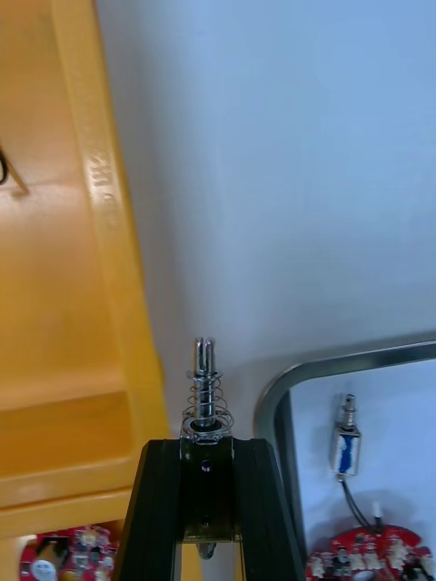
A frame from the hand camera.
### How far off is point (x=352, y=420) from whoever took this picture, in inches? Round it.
9

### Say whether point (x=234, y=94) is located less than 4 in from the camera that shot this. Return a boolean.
false

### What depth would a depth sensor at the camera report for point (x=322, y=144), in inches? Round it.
8

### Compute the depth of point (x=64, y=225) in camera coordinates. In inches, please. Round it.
8

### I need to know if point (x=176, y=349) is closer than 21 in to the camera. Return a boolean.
true

